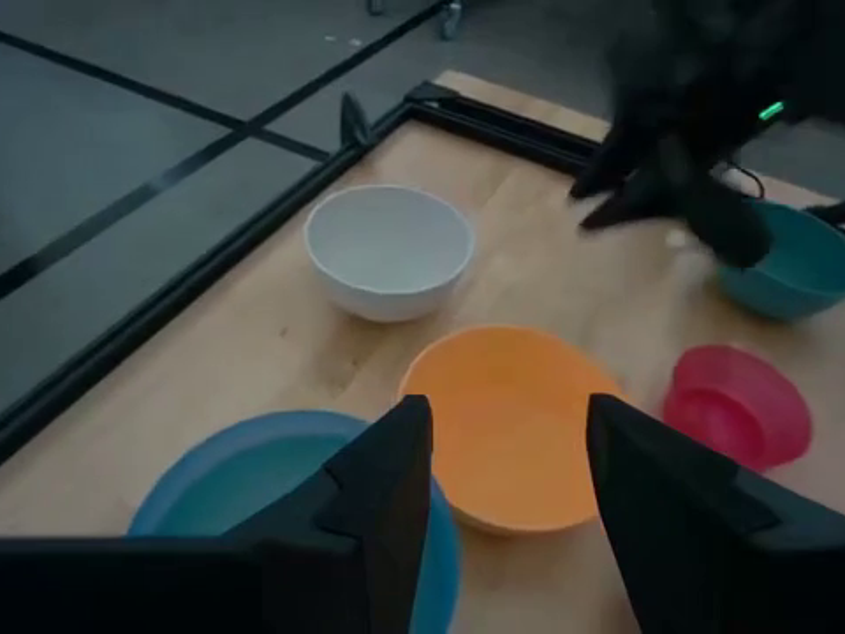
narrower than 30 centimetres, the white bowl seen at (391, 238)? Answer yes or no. Yes
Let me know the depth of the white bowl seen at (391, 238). About 57.0 centimetres from the camera.
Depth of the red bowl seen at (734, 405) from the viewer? Roughly 51.9 centimetres.
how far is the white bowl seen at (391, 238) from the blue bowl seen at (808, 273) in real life They're about 46.2 centimetres apart.
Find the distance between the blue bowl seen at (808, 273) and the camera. The camera is 63.1 centimetres from the blue bowl seen at (808, 273).
